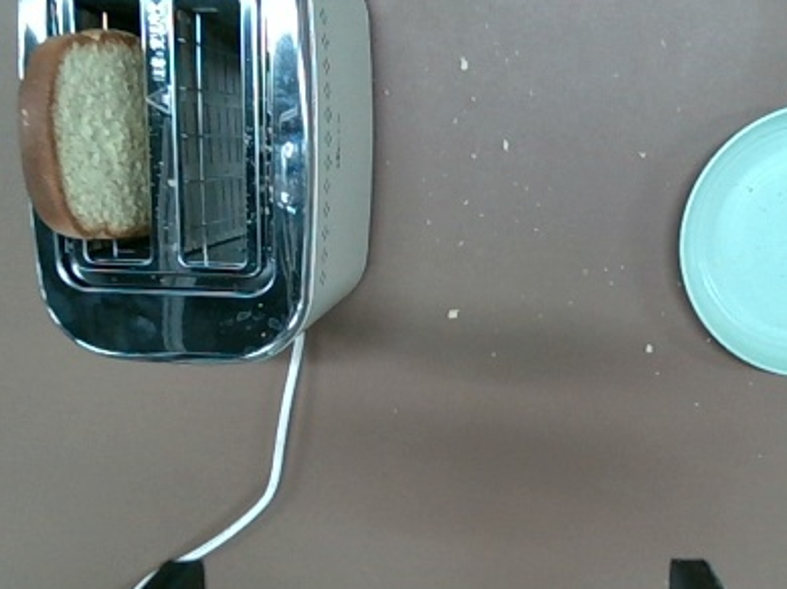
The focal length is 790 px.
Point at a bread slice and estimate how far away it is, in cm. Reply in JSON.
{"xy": [85, 140], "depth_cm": 38.1}
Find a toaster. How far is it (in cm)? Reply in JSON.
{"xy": [247, 19], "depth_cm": 39.0}
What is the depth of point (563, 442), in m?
0.612
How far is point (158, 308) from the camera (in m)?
0.418
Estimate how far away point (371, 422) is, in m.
0.616
